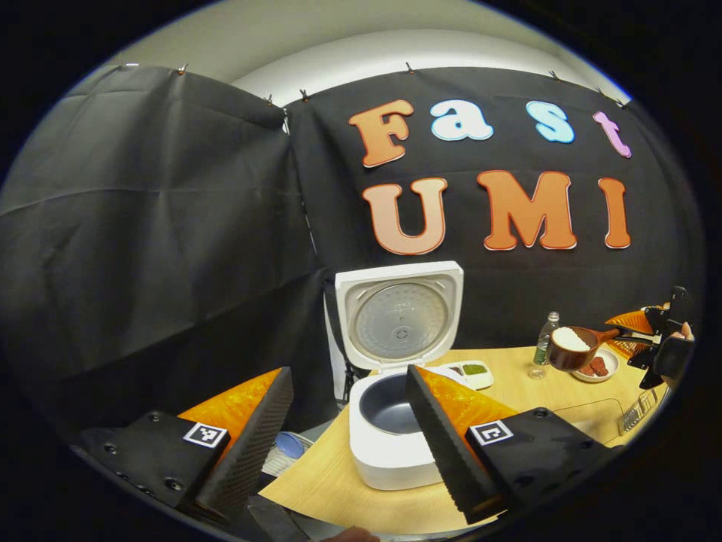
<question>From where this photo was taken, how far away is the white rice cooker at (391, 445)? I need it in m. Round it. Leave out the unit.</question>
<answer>0.26</answer>
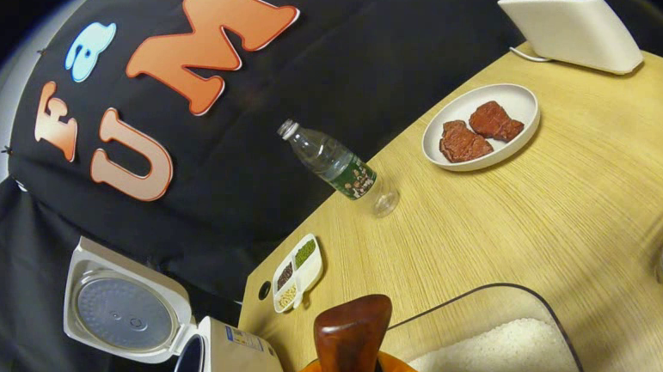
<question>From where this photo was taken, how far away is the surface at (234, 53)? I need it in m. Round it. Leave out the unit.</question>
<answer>0.54</answer>
